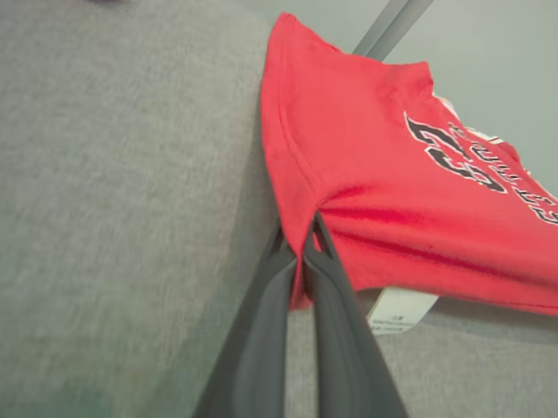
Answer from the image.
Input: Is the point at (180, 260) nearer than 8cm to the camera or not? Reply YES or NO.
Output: NO
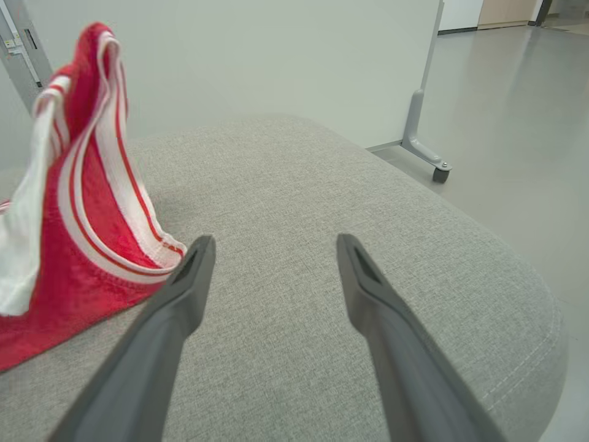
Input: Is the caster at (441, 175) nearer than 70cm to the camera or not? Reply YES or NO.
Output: NO
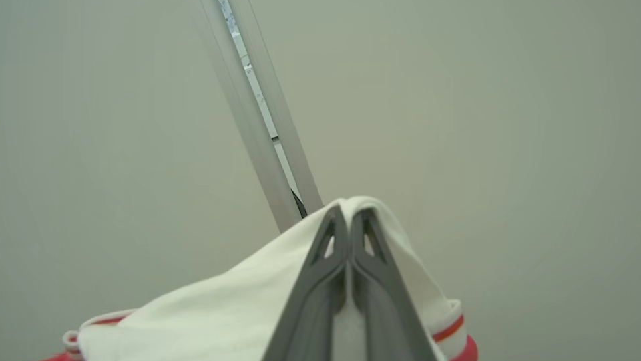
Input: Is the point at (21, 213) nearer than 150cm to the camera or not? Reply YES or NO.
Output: YES
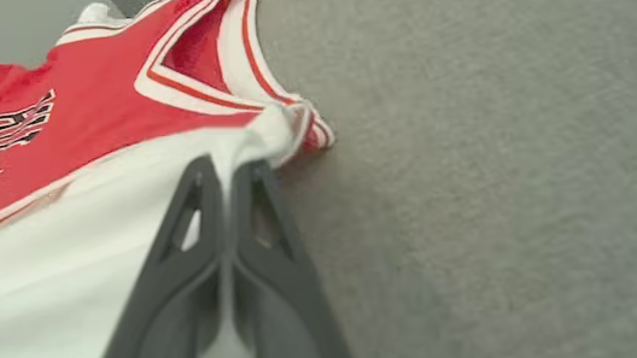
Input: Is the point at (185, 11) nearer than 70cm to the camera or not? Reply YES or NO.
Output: YES
